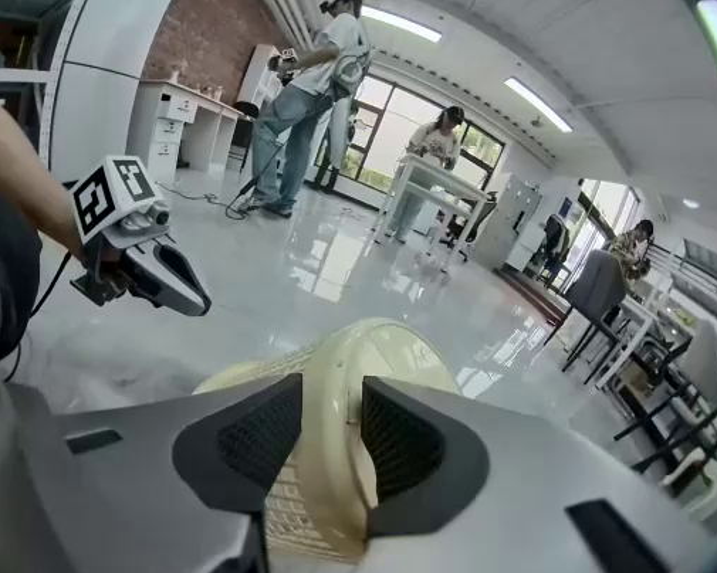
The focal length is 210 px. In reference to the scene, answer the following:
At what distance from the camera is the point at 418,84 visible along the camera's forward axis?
3.035 m

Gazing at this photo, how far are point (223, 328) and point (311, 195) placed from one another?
2847 millimetres

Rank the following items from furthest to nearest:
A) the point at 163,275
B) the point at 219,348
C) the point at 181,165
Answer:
the point at 181,165
the point at 219,348
the point at 163,275

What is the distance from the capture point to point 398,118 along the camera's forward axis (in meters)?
3.528

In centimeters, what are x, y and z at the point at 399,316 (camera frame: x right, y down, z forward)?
(17.4, 12.9, 90.0)

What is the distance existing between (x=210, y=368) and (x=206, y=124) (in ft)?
8.244

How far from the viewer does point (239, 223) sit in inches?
40.84

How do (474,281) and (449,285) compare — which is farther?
(474,281)

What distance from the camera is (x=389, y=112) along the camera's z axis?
11.390ft

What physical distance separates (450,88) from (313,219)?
3869 mm

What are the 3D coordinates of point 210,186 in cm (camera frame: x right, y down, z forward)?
(-121.3, -83.1, 142.8)

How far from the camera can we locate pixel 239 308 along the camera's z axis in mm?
543

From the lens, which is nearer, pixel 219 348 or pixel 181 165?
pixel 219 348

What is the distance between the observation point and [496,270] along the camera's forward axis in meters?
4.087

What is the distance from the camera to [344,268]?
109.8 cm

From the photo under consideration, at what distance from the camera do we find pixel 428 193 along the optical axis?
5.571ft

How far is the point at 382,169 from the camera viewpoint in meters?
4.021

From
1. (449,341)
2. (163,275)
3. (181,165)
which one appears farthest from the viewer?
(181,165)

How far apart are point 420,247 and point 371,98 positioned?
3.251 metres

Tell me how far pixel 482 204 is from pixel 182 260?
6.679 feet

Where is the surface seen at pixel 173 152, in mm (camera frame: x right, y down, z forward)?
(-1504, -1109, 1202)

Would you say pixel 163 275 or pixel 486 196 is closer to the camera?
pixel 163 275

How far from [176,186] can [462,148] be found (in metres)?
4.800
